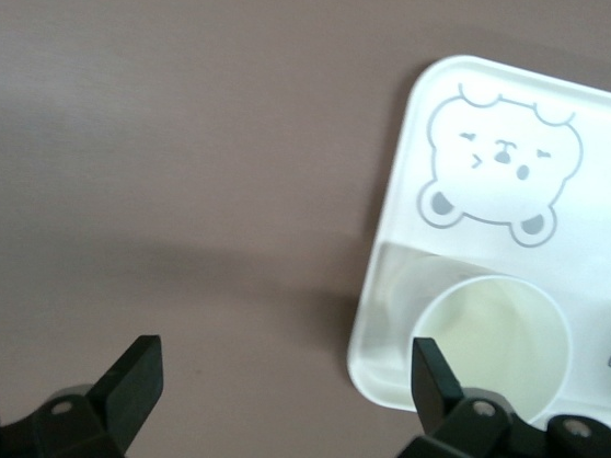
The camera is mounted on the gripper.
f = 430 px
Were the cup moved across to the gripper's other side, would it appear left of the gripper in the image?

yes

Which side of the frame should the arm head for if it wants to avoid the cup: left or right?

left

